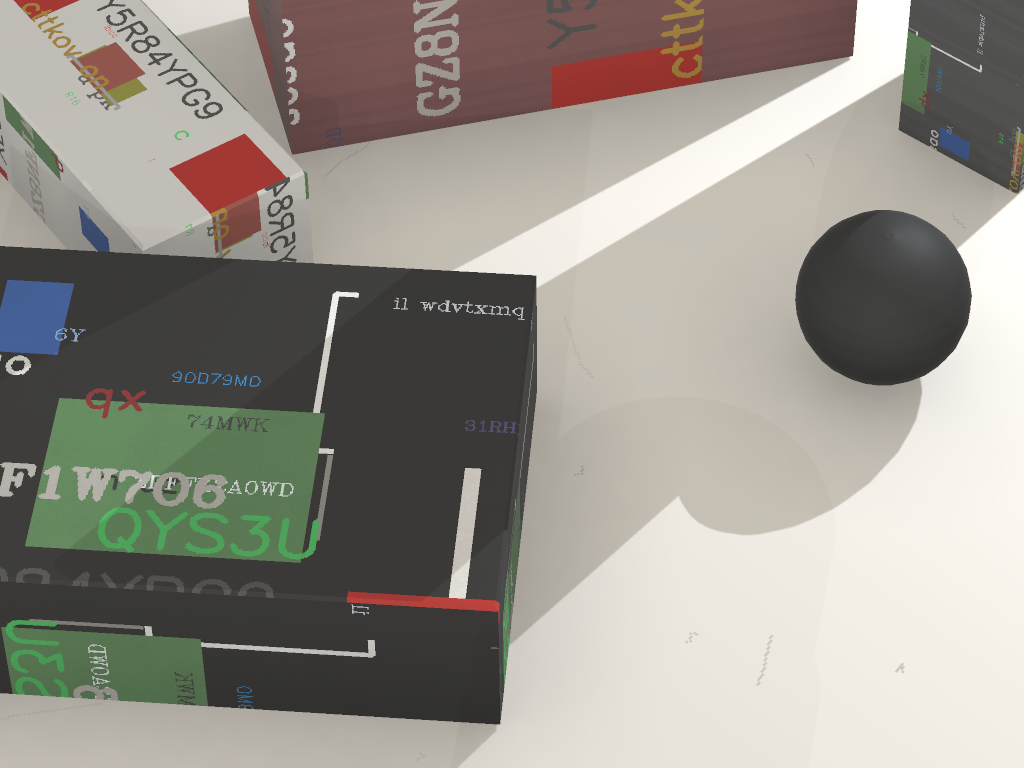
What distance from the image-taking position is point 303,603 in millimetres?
798

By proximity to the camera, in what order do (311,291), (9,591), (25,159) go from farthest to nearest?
1. (25,159)
2. (311,291)
3. (9,591)

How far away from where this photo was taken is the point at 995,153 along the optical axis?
937 mm

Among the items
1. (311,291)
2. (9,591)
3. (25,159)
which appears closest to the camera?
(9,591)

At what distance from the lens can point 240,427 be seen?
83.1 cm

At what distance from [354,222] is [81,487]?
146 mm

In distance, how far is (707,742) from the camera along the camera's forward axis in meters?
0.821

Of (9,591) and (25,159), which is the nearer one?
(9,591)

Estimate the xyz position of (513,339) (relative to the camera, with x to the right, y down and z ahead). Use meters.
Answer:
(0.000, -0.010, 0.850)

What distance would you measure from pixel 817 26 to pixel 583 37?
6.5cm

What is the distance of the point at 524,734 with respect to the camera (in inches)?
32.40

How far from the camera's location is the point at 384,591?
0.798 meters

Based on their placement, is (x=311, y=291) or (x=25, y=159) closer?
(x=311, y=291)

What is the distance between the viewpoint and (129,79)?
3.024ft

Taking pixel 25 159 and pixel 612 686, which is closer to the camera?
pixel 612 686

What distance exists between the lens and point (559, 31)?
0.945m

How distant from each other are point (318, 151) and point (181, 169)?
2.55 inches

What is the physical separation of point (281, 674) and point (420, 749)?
3.6 centimetres

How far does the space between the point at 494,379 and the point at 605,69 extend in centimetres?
14.6

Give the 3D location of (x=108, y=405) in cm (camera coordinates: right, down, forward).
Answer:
(-9.3, 0.5, 83.6)

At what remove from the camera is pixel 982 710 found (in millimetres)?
827

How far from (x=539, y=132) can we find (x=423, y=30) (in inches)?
1.84

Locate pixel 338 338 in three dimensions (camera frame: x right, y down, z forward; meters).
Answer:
(-0.041, -0.011, 0.851)
